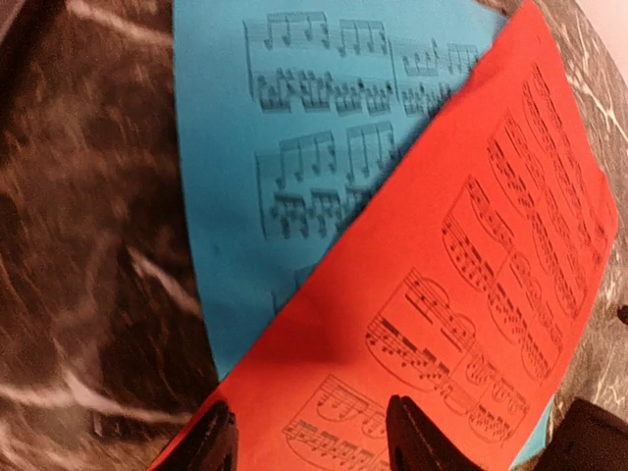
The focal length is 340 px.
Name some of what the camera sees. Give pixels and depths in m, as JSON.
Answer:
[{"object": "cyan-blue page", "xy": [266, 195], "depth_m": 0.093}, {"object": "red page", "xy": [460, 285], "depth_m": 0.122}]

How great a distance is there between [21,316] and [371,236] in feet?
0.362

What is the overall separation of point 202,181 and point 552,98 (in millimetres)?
195

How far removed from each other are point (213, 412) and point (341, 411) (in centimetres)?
4.6

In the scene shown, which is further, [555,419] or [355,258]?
[555,419]

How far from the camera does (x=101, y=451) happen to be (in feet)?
0.262

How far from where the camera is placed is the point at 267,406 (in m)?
0.097

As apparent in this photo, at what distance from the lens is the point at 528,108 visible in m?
0.138

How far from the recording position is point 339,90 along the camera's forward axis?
0.323 ft

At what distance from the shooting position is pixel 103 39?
7.4 centimetres

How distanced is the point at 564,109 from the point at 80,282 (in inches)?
9.97

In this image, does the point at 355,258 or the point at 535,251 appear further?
the point at 535,251

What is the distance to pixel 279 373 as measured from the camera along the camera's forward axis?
0.320 feet

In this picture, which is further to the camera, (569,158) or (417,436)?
(569,158)

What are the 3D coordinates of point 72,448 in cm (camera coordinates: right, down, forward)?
(-7.6, 6.9, 7.6)

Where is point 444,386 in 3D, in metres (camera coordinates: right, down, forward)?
(0.058, 0.062, 0.123)

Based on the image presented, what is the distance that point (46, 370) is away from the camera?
74mm

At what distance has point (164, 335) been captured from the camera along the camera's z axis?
87 mm
